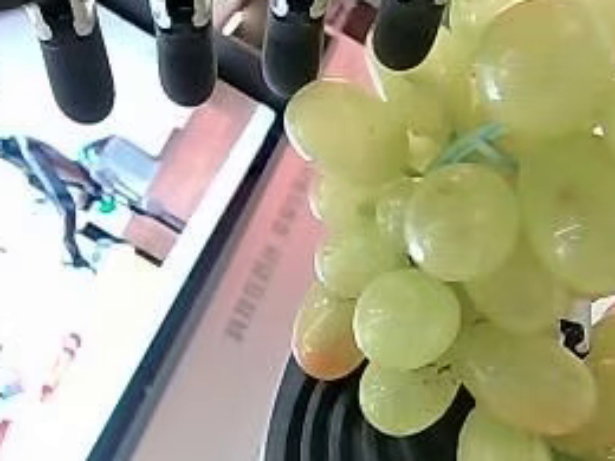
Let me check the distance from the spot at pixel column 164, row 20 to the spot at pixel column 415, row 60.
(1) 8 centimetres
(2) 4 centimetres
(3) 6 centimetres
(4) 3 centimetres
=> 3
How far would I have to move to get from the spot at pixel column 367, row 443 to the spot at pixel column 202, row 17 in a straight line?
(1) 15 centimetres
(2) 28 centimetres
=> 1
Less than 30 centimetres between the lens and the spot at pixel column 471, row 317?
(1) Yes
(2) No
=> 1
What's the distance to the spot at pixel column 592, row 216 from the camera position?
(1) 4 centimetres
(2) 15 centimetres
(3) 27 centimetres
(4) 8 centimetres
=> 2
